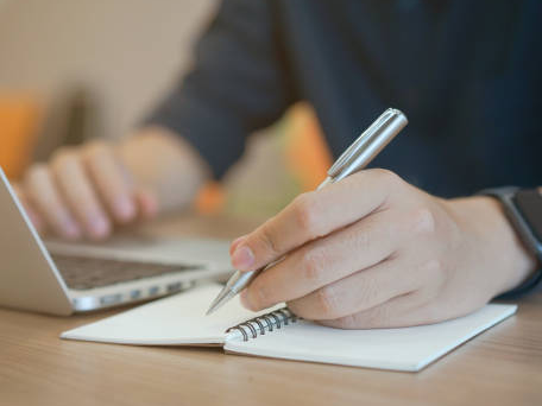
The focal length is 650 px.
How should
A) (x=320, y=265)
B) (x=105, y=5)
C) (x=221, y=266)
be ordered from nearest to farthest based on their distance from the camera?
(x=320, y=265), (x=221, y=266), (x=105, y=5)

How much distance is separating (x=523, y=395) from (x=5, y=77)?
3.78 metres

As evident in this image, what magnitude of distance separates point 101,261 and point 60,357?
10.1 inches

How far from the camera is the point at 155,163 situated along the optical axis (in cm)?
115

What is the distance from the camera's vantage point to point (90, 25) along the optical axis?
3185 mm

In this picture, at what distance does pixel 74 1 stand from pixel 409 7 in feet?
8.31

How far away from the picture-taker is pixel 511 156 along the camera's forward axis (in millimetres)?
1031

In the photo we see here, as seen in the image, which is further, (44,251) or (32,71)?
(32,71)

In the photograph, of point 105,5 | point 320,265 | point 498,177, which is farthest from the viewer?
point 105,5

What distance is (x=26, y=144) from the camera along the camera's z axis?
295 cm

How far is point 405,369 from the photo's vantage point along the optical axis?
14.2 inches

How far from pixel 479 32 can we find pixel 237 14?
501 millimetres

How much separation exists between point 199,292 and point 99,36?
2.83 m

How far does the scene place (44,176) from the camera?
2.63 feet

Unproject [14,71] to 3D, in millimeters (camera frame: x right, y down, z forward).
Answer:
(-1382, -709, 3606)

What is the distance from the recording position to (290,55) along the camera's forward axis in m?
1.31

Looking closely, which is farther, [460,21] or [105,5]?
[105,5]

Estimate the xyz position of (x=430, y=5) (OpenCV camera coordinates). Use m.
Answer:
(0.26, -0.33, 1.08)

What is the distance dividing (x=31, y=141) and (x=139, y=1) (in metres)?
0.79

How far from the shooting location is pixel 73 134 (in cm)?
293

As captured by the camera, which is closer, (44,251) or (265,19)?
(44,251)

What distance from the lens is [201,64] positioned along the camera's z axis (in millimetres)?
1311

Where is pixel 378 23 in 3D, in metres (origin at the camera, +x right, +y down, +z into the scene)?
(0.19, -0.32, 1.15)
